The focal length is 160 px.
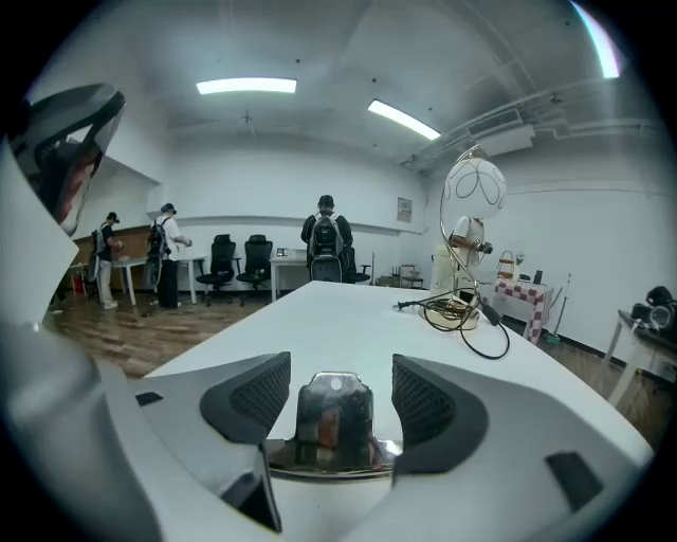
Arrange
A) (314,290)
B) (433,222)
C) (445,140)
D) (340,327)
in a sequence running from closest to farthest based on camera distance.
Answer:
1. (340,327)
2. (314,290)
3. (445,140)
4. (433,222)

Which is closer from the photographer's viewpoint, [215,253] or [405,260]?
[215,253]

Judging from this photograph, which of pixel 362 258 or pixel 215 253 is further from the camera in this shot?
pixel 362 258

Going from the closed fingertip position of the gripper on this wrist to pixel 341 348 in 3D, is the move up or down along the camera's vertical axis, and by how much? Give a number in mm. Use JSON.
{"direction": "down", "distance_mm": 66}

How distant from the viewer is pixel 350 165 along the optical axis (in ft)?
9.21

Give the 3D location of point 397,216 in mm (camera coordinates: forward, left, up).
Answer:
(3375, -1303, 1295)

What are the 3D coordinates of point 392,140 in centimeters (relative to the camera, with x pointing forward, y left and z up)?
(252.3, -105.7, 264.6)

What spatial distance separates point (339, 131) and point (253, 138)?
5.124ft

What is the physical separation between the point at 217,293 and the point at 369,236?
317.8cm

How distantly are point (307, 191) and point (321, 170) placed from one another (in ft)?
1.58

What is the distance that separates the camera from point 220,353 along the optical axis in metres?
0.19

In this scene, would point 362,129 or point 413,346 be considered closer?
point 413,346

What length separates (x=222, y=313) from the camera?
1810 millimetres

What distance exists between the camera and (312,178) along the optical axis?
8.705 feet

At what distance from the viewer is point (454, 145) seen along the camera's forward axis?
206.8 centimetres

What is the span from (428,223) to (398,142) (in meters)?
2.00

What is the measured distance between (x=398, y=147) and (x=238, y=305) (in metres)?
4.16

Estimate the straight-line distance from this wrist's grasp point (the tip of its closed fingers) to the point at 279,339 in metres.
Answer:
0.18

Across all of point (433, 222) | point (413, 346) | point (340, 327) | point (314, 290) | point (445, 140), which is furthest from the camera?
point (433, 222)

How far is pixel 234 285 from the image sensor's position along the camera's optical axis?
2.54m

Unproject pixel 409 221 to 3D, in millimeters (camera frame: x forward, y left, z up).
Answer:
(3517, -1675, 1237)

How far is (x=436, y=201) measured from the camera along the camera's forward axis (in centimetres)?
323.5

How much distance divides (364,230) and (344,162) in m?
1.43

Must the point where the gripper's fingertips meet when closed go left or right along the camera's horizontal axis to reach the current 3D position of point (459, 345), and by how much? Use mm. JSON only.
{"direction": "right", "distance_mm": 220}

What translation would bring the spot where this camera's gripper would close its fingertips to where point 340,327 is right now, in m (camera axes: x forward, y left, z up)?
(0.197, -0.008, -0.054)

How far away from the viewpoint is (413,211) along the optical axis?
3486 mm

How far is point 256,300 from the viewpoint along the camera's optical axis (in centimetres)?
243.5
